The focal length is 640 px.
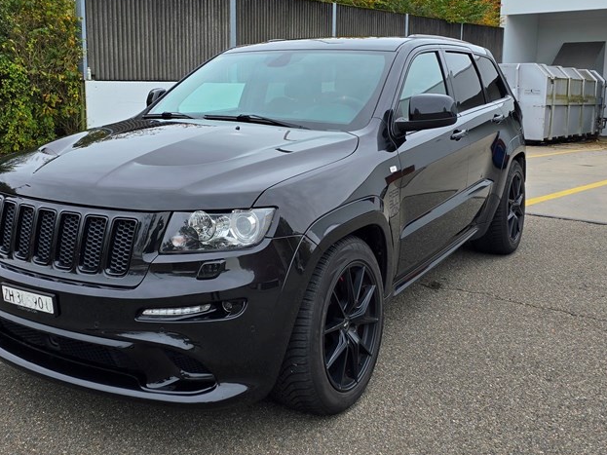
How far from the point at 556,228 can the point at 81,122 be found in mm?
7437

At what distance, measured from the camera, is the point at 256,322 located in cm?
236

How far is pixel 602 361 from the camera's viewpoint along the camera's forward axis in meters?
3.50

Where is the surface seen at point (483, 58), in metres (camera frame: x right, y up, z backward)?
(1.46, 1.37, -5.16)

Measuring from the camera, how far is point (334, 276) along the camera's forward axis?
268 cm

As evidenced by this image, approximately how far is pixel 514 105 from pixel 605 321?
7.20 feet

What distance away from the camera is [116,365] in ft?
7.86

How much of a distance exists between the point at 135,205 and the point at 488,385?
6.30 feet

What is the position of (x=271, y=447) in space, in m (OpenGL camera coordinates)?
(-0.13, -0.87, -2.63)

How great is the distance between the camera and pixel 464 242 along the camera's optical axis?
4510 millimetres

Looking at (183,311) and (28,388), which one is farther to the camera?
(28,388)

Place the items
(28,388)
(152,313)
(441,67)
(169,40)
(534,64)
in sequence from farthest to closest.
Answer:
1. (534,64)
2. (169,40)
3. (441,67)
4. (28,388)
5. (152,313)

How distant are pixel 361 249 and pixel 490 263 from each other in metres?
2.73

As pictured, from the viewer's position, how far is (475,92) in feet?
15.5

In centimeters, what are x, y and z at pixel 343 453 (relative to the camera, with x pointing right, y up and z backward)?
(15, -88, -260)

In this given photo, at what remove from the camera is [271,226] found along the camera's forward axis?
2384mm

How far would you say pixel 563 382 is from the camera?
3.25m

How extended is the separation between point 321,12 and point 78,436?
13.5 metres

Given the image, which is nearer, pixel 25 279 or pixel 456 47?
pixel 25 279

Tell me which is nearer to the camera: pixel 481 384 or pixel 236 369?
pixel 236 369

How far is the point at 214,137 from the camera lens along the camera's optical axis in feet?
9.81

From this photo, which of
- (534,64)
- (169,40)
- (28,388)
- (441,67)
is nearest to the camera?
(28,388)

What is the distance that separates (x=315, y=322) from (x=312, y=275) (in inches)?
7.3
